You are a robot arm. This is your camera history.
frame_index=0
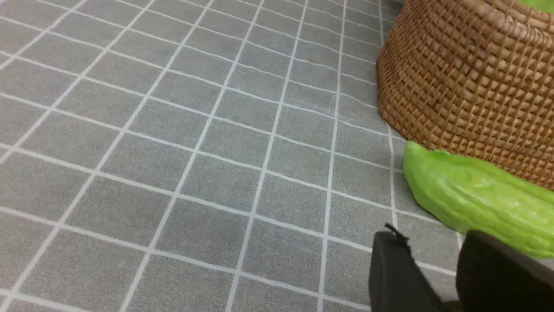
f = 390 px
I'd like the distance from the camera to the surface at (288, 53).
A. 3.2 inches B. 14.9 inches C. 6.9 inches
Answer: B.
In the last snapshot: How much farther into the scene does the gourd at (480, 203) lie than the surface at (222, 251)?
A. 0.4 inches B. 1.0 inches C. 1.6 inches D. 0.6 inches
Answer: C.
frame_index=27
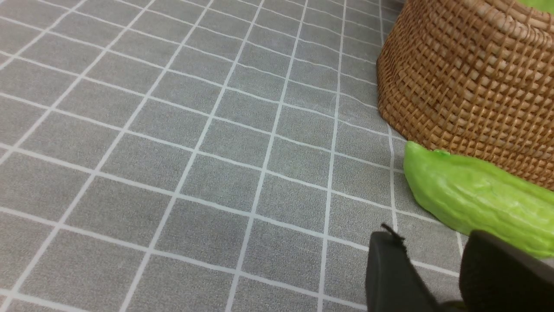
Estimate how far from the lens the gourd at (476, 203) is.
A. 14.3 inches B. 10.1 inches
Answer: B.
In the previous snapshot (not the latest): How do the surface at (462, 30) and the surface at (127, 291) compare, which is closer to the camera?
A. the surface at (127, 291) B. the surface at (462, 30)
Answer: A.
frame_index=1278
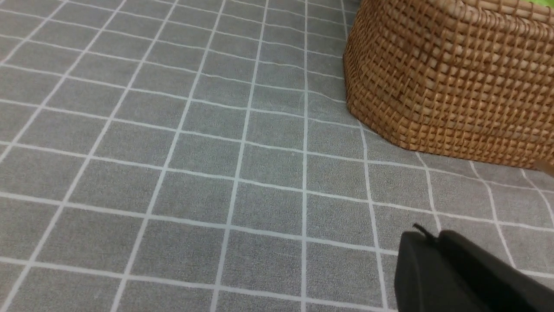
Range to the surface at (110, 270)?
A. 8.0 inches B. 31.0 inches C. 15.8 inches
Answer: A.
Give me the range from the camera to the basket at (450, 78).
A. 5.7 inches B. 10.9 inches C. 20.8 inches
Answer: B.
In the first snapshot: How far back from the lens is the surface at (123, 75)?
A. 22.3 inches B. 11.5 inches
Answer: B.
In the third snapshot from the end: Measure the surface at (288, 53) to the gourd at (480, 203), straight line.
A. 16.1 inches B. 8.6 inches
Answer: B.
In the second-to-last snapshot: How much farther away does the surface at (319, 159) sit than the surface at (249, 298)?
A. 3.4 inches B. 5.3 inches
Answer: A.
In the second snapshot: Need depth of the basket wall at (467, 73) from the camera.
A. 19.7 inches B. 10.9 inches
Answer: B.
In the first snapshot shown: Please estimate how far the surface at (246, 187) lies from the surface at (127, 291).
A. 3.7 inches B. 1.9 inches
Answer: A.
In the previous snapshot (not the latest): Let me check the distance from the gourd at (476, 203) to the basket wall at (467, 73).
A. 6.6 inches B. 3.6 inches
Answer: B.
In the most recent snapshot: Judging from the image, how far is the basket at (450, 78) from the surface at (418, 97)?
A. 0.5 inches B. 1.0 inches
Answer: B.
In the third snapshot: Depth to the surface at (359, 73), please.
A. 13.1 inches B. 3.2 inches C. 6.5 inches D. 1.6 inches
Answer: A.
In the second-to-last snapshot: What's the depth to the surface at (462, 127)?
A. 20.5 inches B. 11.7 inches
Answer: B.
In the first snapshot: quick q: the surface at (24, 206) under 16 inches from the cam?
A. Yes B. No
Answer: A.
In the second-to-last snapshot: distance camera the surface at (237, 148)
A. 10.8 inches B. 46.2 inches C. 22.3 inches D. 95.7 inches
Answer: A.
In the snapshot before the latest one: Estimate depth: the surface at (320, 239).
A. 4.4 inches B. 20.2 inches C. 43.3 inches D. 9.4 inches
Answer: D.
